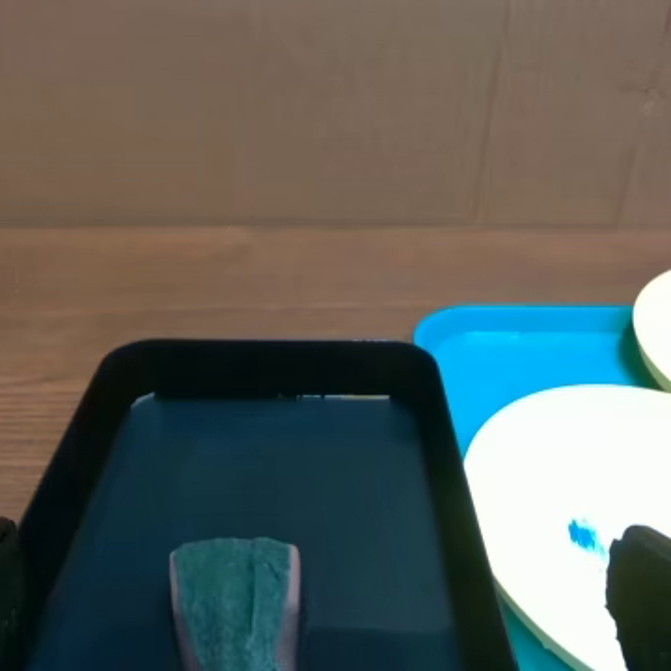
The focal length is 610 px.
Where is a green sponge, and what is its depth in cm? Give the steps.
Pixel: (235, 576)
Opposite edges: (174, 604), (297, 604)
Apparent size = 297 − 174 = 123 px
Physical size ≈ 4.7 cm
Depth = focal length × physical size / apparent size = 610 × 4.7 / 123 = 23.3 cm
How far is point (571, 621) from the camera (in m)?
0.246
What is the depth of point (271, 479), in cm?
31.5
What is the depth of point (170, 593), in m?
0.240
